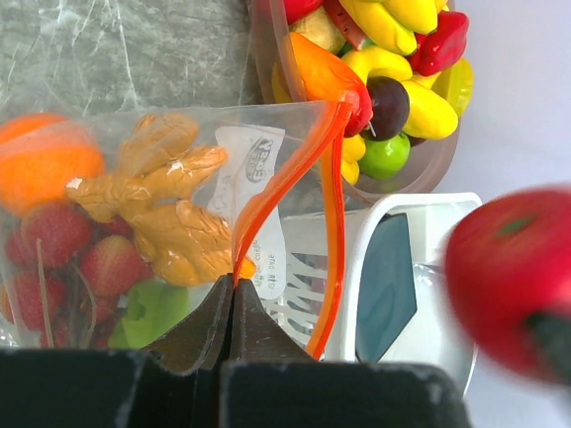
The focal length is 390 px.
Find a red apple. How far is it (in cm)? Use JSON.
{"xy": [508, 252], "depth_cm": 18.2}
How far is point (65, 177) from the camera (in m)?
0.237
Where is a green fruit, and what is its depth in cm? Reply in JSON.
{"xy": [385, 158], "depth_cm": 54.1}
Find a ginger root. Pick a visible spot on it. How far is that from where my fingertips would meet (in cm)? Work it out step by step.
Where the fingertips would meet: at (237, 285), depth ≈ 14.9 cm
Ginger root: at (158, 173), depth ≈ 23.5 cm
Ahead = object depth − fingertip depth = 23.5 − 14.9 = 8.6 cm
Right of the fingertips ≈ -5.1 cm
Down from the fingertips ≈ -5.8 cm
Total distance = √(ahead² + right² + down²) = √(8.6² + (-5.1)² + (-5.8)²) = 11.6 cm
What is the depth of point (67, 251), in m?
0.241
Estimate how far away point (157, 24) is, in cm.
36.5
